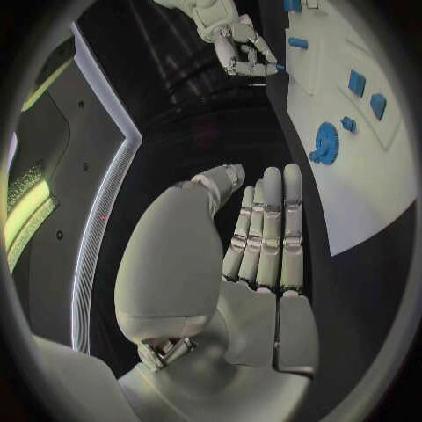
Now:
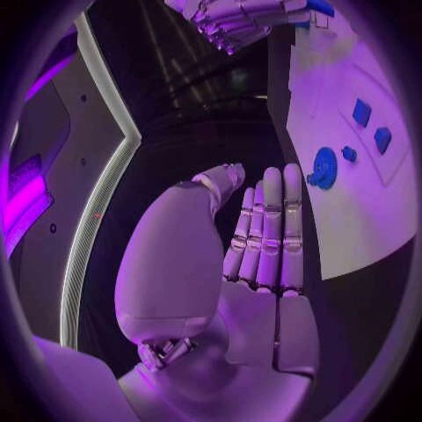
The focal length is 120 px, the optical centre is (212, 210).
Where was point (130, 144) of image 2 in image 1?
[131, 145]
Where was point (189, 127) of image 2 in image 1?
[189, 121]
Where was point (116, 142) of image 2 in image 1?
[117, 144]
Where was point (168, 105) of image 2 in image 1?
[166, 101]
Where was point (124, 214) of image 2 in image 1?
[129, 213]
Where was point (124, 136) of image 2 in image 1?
[124, 137]
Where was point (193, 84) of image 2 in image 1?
[190, 78]
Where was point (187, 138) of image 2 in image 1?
[188, 132]
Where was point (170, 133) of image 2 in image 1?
[170, 129]
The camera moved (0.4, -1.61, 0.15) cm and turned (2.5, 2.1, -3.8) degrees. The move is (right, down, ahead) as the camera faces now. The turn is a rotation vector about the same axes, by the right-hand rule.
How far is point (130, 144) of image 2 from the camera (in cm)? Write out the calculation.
Match in image 1: (131, 145)
Lens distortion: too large to triangulate
Depth by eye ~ 148.9 cm
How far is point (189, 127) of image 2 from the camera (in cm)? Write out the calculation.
Match in image 1: (189, 121)
Lens distortion: too large to triangulate
Depth by eye ~ 132.0 cm
